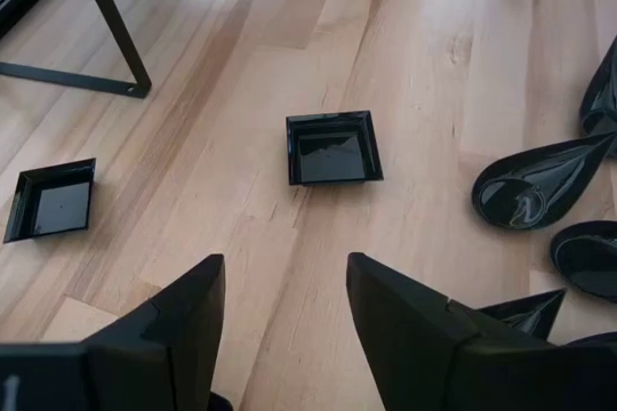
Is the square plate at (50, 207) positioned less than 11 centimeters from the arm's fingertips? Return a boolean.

False

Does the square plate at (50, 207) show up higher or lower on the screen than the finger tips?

Higher

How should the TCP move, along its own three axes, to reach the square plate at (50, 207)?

16.7 centimeters to the left, 3.9 centimeters down, 16.8 centimeters forward

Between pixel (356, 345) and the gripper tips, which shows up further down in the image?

Pixel (356, 345)

